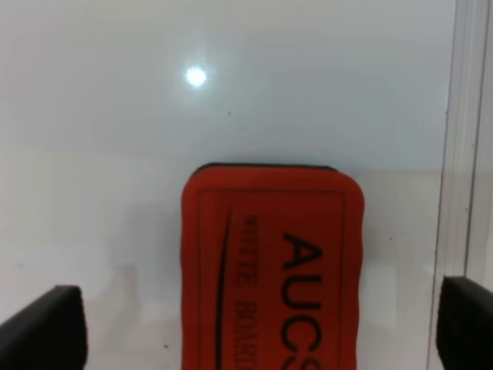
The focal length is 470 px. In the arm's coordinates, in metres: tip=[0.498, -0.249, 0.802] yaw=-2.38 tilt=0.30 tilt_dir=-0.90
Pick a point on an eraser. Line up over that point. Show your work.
Eraser: at (271, 266)
Where the gripper would land: (248, 263)
Offset right in the image: about 0.007 m
Offset up in the image: about -0.001 m
Image right, in the arm's axes = (cos(yaw), sin(yaw)) = (cos(-2.38), sin(-2.38)) = (-0.724, -0.690)
Image up, in the arm's axes = (-sin(yaw), cos(yaw)) = (0.690, -0.724)
Move = offset right * image right + offset up * image up = 0.007 * (-0.724, -0.690) + (-0.001) * (0.690, -0.724) = (-0.006, -0.004) m
Target = tip + move = (0.498, -0.249) + (-0.006, -0.004) = (0.492, -0.253) m
Distance to move = sqrt((-0.006)^2 + (-0.004)^2) = 0.007 m
Lined up before the move (within 0.02 m)? 0.007 < 0.02, so yes
